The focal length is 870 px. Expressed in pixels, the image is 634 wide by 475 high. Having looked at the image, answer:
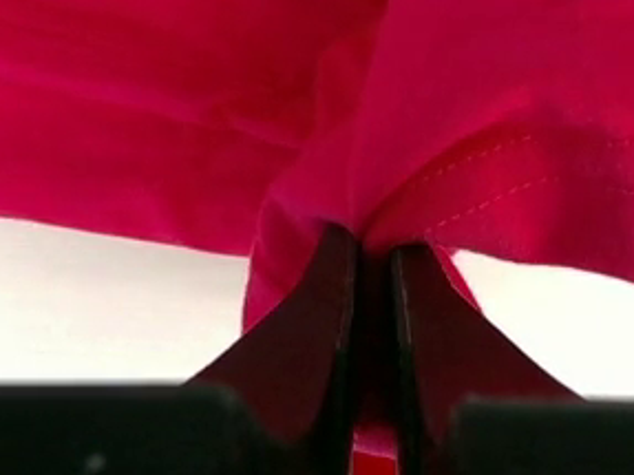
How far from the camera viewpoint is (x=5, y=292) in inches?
12.72

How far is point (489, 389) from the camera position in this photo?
3.09 inches

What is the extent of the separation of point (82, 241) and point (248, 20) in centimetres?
10.7

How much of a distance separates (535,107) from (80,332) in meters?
0.244

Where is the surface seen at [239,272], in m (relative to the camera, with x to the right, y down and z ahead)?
(-0.026, 0.012, 0.308)

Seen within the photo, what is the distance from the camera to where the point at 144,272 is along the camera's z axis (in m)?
0.312

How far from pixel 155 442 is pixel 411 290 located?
0.074 m

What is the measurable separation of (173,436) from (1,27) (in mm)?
243

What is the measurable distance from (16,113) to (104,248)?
58 millimetres

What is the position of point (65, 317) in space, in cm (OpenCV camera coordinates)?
(-9.0, 2.8, 32.7)

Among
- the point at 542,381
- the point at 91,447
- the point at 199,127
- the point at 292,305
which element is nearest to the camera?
the point at 91,447

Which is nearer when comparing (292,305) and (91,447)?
(91,447)

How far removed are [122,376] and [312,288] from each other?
0.251 m

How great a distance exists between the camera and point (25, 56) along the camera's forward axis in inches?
10.05

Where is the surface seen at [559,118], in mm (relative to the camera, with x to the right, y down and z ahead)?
(36, -17, 124)

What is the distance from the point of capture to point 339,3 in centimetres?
23.5

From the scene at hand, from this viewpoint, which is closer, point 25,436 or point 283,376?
point 25,436

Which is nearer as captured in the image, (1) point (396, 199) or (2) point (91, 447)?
(2) point (91, 447)

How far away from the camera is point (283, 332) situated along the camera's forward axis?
0.095 metres

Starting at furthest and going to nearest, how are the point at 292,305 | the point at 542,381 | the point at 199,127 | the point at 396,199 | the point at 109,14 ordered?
the point at 199,127 > the point at 109,14 > the point at 396,199 > the point at 292,305 > the point at 542,381

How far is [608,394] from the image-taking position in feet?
1.085

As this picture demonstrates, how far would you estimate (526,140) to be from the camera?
4.95 inches

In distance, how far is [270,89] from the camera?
254 millimetres
